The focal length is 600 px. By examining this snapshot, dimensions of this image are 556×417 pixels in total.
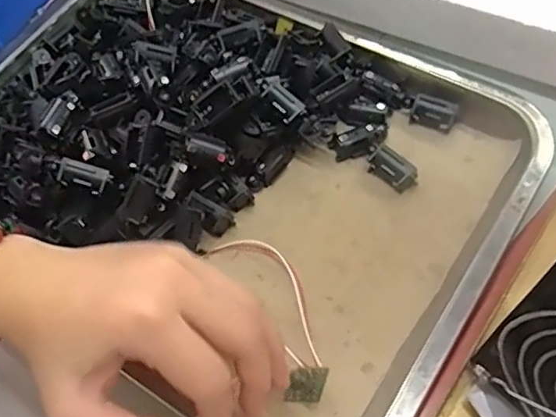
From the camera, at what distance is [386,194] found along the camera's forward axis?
0.365 m

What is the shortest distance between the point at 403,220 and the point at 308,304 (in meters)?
0.078

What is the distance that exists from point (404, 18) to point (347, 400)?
249 mm

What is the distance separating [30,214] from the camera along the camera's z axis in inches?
13.01

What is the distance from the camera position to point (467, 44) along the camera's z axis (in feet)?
1.278

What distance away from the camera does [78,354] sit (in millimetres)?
232

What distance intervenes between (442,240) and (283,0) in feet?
0.692

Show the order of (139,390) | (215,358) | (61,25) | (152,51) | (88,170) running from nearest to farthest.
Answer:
(215,358)
(139,390)
(88,170)
(152,51)
(61,25)

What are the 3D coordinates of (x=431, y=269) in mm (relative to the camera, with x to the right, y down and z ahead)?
(85, 34, 341)

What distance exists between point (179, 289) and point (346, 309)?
0.404 feet

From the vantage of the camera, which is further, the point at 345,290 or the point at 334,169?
the point at 334,169

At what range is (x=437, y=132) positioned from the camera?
15.20 inches

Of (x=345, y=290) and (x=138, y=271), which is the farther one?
(x=345, y=290)

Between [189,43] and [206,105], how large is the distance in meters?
0.061

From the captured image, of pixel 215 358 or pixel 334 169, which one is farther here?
pixel 334 169

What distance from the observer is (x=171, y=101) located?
1.158 feet

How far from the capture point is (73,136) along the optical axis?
34.9cm

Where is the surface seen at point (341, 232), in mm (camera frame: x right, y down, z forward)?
(37, 14, 353)

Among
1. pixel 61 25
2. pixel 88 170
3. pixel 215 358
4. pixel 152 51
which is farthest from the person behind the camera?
pixel 61 25

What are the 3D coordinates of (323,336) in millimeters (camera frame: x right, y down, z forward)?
(24, 69, 323)

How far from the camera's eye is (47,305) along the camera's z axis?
0.807 feet

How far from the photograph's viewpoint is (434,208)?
14.09 inches

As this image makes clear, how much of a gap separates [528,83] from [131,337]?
0.295 m
